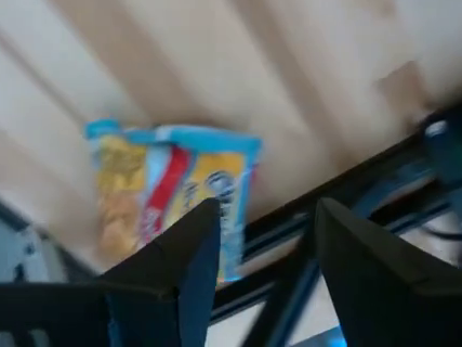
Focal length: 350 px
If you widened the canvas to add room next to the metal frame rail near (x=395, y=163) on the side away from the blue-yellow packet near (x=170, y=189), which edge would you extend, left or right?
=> Right
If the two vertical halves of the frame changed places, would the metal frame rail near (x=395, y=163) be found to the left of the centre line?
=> Yes
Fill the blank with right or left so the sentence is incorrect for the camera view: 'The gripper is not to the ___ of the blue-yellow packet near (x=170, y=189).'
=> Right
